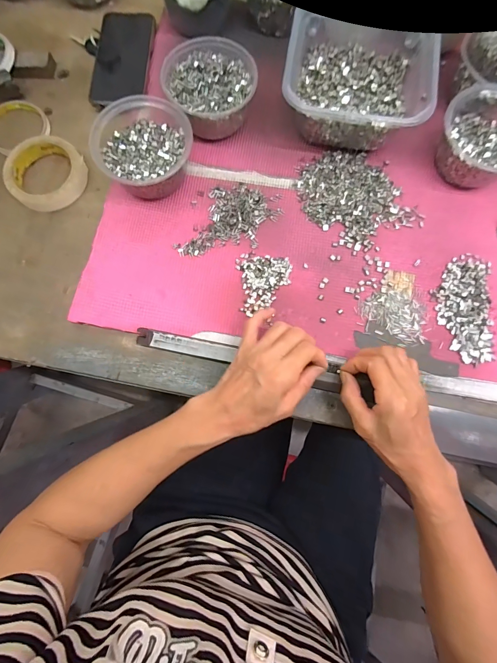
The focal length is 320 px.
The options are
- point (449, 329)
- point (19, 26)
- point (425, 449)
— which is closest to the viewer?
point (425, 449)

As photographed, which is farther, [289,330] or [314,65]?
[314,65]

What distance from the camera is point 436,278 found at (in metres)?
0.39

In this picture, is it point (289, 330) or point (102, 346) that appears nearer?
point (289, 330)

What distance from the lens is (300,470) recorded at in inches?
21.00

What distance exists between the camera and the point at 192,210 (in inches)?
16.36

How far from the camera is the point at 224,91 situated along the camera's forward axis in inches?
16.27

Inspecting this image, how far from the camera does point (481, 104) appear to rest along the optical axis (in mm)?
413

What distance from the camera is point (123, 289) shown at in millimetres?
391

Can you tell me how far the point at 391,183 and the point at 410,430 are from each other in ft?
1.02

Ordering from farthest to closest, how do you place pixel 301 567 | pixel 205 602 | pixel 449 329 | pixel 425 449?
pixel 301 567, pixel 449 329, pixel 425 449, pixel 205 602

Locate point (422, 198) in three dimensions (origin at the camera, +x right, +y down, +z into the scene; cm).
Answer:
(22.7, -17.3, 41.8)

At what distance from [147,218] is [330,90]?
0.30m

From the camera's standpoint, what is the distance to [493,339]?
1.249ft

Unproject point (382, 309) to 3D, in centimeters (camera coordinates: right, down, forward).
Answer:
(16.1, -2.7, 38.7)

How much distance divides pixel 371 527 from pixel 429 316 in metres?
0.32

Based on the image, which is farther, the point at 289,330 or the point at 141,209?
the point at 141,209

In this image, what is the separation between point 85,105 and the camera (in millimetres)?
445

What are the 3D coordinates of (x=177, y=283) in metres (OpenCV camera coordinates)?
(-0.087, -0.059, 0.396)

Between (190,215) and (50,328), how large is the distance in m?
0.22

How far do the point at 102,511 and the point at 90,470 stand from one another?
41mm

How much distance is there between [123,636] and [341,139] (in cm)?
52.7

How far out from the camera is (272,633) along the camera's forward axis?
26.4cm
